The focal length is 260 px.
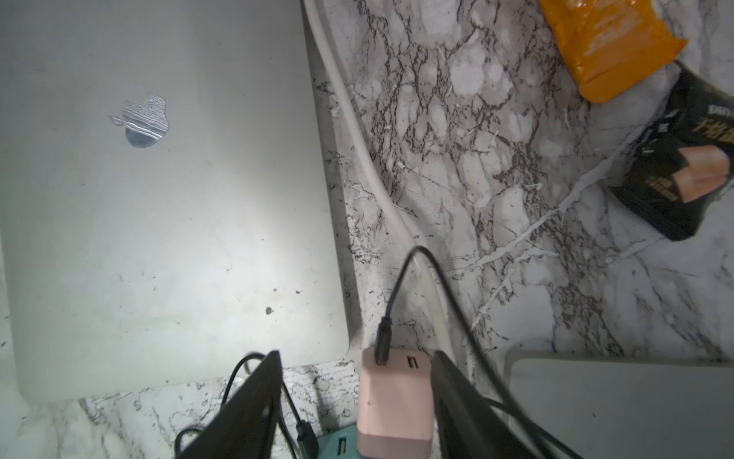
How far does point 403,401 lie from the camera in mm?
131

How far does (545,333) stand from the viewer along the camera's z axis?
15.8cm

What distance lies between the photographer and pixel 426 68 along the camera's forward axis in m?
0.16

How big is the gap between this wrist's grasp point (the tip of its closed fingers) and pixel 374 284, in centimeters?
7.2

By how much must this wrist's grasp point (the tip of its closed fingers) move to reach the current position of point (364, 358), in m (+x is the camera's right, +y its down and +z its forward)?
(0.003, 0.020, 0.049)

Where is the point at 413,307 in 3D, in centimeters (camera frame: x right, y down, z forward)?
(3.5, 5.0, 16.3)

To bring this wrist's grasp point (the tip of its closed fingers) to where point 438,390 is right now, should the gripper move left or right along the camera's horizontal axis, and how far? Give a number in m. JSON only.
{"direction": "right", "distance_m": 0.027}

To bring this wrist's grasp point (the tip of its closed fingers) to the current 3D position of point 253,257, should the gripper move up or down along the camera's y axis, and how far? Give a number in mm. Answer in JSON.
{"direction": "up", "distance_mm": 31}

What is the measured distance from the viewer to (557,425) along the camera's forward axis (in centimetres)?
14.7

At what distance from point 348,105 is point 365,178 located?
0.04 m

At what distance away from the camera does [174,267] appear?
156mm

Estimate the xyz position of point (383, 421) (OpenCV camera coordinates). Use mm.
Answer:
(13, 94, 130)

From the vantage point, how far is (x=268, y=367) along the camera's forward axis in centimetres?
8.3

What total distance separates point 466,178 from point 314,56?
0.395 feet

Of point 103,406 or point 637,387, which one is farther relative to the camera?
point 103,406

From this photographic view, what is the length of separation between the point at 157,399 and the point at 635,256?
1.022 ft

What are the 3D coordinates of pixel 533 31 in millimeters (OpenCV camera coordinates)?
(110, -112, 160)

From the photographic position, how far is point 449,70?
0.16m

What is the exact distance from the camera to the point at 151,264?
0.16 metres

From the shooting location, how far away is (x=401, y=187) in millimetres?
163

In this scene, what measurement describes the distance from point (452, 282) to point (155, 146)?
199 mm

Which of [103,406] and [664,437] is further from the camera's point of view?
[103,406]

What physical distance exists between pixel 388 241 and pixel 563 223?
0.11 metres

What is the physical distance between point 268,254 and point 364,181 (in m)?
0.07
